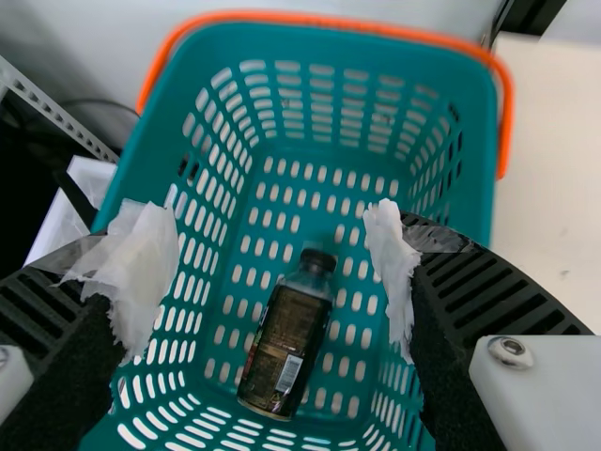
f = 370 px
* **the coffee bottle width across:** 62mm
* **the coffee bottle real-world length:** 162mm
* **the basket compared to the coffee bottle, nearer:** the basket
